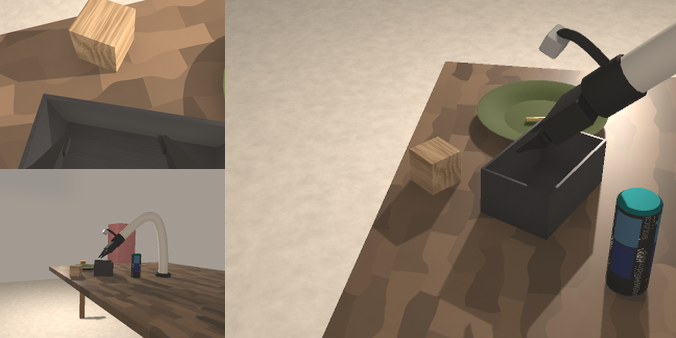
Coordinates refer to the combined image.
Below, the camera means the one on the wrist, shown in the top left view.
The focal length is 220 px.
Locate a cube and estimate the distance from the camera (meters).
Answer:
[103,33], 0.228 meters

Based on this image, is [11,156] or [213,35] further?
[213,35]

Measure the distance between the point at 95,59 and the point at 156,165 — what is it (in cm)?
13.7

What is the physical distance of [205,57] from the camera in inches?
10.75

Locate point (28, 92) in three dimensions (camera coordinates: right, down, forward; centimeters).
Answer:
(-10.3, 1.0, 26.5)

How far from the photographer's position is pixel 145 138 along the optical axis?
0.761 ft

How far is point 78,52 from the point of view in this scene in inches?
10.54

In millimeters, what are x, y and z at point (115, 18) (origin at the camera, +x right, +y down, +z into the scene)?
(3, -71, 236)

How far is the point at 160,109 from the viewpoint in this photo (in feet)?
0.812

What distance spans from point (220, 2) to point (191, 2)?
40mm

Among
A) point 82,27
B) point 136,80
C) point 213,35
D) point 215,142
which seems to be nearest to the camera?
point 215,142

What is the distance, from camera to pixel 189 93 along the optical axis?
254 mm

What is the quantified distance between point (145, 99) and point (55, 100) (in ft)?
0.371

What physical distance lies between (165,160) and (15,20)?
1.592 meters

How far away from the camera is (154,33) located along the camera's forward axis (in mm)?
292

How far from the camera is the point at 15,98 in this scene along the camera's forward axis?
0.262 m

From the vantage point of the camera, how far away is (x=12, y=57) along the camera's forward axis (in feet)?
0.942

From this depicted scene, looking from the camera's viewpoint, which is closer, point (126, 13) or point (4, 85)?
point (126, 13)
